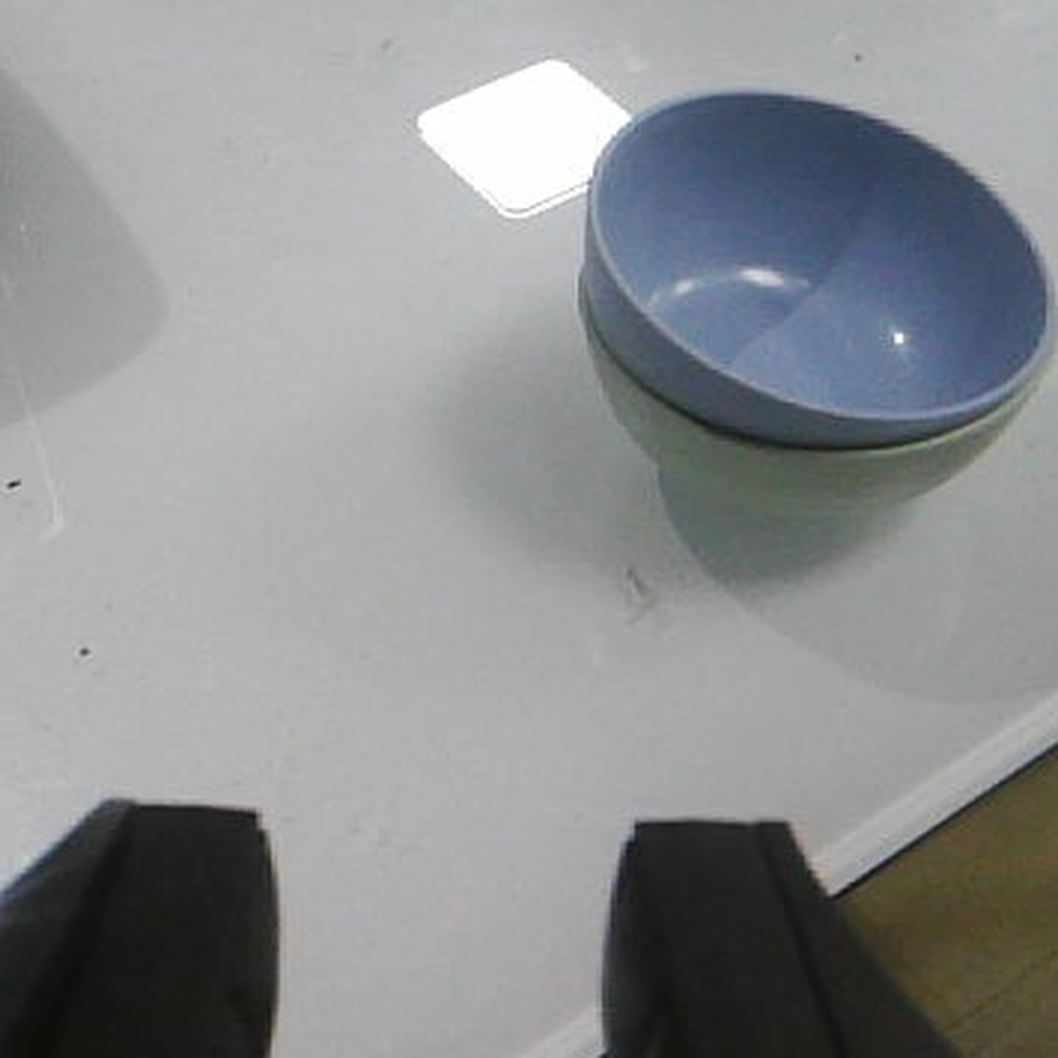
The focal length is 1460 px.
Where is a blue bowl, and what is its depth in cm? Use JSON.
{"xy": [797, 269], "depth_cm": 46.9}
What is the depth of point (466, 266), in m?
0.526
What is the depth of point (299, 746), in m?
0.400
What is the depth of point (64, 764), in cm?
40.0
